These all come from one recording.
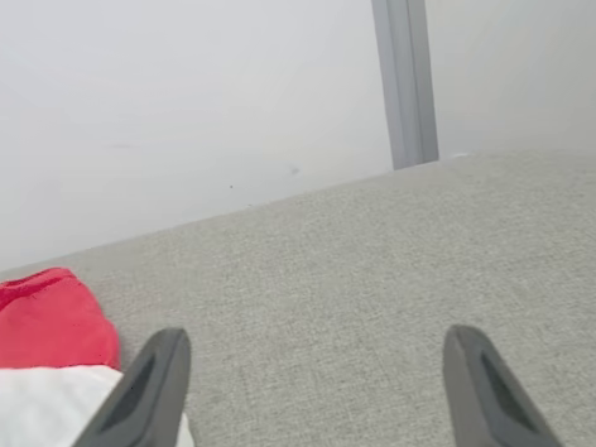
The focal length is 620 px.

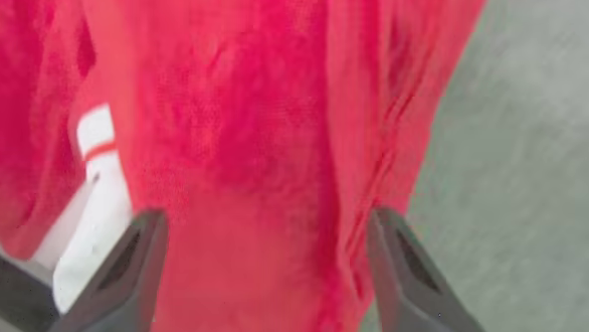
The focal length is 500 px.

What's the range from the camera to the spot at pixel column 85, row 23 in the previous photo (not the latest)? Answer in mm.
529 mm

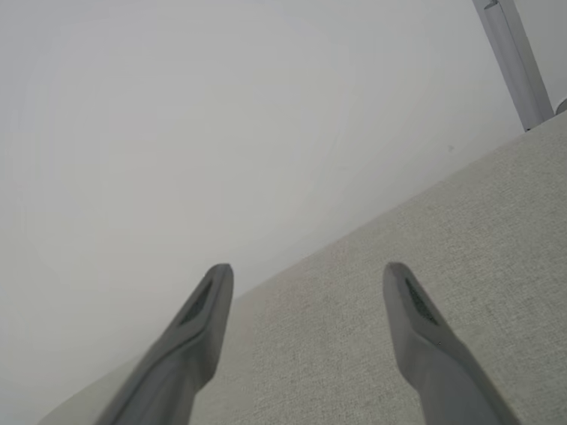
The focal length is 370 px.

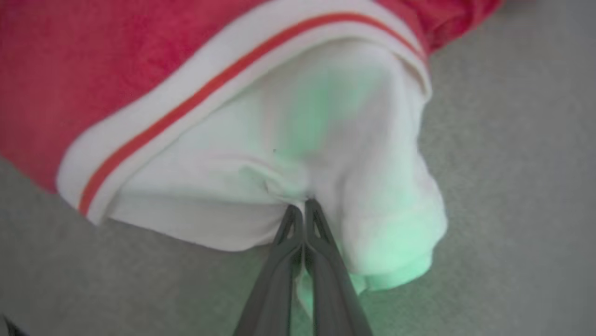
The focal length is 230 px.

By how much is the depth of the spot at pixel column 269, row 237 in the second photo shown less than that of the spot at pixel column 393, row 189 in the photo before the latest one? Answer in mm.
419 mm

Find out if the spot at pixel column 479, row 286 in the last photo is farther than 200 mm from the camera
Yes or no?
no

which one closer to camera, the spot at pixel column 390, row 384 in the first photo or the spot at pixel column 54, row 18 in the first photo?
the spot at pixel column 390, row 384 in the first photo

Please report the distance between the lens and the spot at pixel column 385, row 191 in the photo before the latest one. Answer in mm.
585 mm

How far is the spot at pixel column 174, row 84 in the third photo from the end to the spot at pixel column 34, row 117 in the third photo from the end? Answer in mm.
52 mm

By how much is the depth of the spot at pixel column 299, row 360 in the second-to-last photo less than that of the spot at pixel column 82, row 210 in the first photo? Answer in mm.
290 mm

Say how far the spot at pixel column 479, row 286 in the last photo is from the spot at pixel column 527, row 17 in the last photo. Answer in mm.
155 mm

